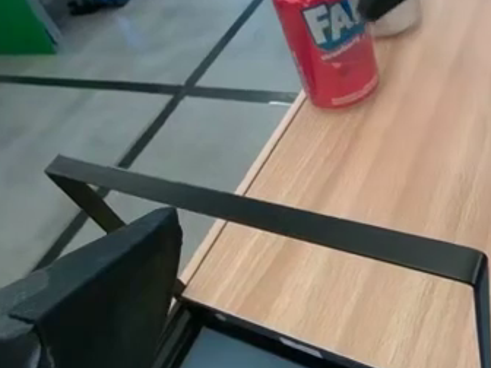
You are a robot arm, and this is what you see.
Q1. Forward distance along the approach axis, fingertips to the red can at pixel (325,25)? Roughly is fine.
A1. around 11 in

